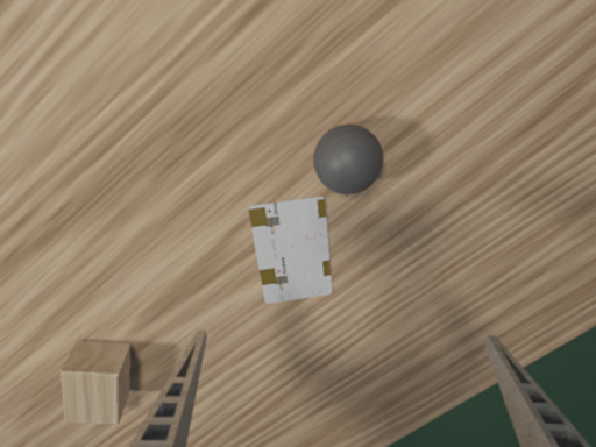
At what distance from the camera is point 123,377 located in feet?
0.996

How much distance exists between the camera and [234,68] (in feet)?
0.745

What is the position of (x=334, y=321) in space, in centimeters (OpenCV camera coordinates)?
(3.1, 8.3, 32.5)

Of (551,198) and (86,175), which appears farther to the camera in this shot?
(551,198)

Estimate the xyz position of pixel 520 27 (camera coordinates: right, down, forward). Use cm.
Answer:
(13.5, -11.8, 23.4)

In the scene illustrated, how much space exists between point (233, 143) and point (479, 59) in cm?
16.2

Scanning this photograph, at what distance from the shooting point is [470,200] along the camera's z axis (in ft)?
0.937

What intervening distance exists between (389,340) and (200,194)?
207 millimetres

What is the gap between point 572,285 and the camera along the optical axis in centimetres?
33.5

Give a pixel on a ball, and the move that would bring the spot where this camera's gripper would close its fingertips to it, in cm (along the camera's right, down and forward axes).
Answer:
[348, 158], offset (1.1, -7.7, 7.8)

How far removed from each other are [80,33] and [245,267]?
0.177m

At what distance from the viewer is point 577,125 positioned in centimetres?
26.7

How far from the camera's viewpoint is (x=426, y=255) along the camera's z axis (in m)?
0.304

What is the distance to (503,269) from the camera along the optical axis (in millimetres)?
319

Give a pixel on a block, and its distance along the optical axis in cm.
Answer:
(96, 382), 28.4 cm

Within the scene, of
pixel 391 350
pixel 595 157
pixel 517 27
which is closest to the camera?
pixel 517 27

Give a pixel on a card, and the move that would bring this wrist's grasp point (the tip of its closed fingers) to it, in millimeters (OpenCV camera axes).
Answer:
[292,248], offset (-21, -22, 148)

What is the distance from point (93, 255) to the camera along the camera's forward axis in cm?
27.3

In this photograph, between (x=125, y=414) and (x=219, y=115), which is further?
(x=125, y=414)

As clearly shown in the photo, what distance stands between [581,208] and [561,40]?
13.1cm
